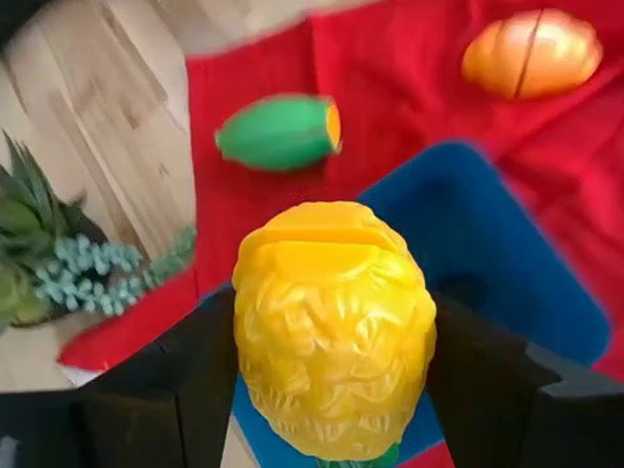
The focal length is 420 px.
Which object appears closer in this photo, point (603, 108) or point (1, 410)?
point (1, 410)

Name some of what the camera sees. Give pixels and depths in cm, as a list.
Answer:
- yellow bumpy toy fruit (333, 326): 8.0 cm

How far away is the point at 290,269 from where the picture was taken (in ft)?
0.28

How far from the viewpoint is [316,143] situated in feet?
0.90

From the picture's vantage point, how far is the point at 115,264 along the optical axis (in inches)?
12.04

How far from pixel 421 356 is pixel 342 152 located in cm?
22.4

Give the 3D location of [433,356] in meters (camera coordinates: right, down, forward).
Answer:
(0.026, 0.026, 0.091)

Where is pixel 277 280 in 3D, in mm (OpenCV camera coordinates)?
(-7, 9, 86)

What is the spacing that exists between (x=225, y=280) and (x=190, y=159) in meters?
0.10

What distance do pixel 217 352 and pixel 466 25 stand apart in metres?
0.29

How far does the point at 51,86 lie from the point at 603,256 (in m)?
0.46

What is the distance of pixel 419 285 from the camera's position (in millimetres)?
90

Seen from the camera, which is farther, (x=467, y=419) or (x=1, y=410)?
(x=467, y=419)

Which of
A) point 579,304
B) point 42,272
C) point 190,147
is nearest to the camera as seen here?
point 579,304

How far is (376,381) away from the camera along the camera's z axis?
0.08m

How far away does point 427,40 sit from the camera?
11.41 inches

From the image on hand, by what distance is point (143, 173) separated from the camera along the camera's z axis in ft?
1.14

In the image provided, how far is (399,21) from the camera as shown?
29.7 centimetres
